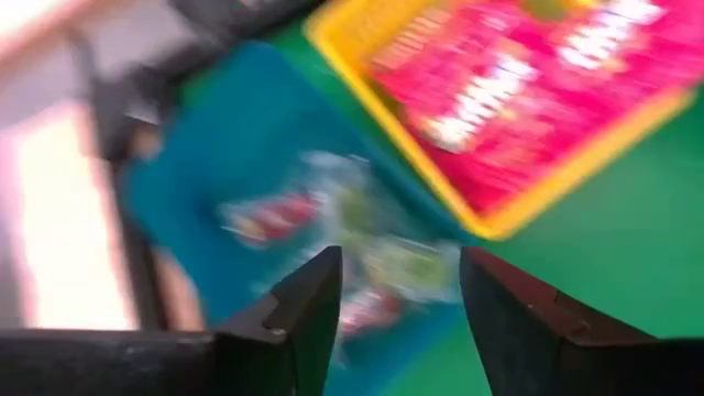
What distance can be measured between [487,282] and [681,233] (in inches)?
7.52

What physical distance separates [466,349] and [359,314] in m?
0.070

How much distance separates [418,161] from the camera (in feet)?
0.597

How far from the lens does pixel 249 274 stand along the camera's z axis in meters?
0.251

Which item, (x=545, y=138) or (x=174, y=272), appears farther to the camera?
(x=174, y=272)

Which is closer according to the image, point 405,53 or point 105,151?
point 405,53

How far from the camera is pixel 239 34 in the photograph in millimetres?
270

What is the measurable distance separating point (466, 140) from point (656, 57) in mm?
87

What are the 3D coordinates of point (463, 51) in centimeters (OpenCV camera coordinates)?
(6.0, -8.3, 19.6)

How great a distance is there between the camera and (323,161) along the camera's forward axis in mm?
257

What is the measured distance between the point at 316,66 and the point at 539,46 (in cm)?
15.6

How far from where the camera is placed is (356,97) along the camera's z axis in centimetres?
26.0

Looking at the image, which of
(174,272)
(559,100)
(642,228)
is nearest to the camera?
(559,100)

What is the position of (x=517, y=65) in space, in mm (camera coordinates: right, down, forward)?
(85, -71, 184)

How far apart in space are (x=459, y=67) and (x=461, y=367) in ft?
0.584

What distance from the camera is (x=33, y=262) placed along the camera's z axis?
0.323m

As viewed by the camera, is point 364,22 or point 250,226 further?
point 250,226

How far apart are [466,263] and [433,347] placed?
14.9 centimetres

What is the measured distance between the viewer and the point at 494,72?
18.8 cm

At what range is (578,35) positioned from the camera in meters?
0.172

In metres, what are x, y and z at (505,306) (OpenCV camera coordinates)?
(0.032, 0.022, 0.075)

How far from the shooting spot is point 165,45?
0.305m

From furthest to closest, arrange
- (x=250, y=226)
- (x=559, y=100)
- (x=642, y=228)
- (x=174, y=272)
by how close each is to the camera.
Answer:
(x=174, y=272) > (x=250, y=226) > (x=642, y=228) > (x=559, y=100)
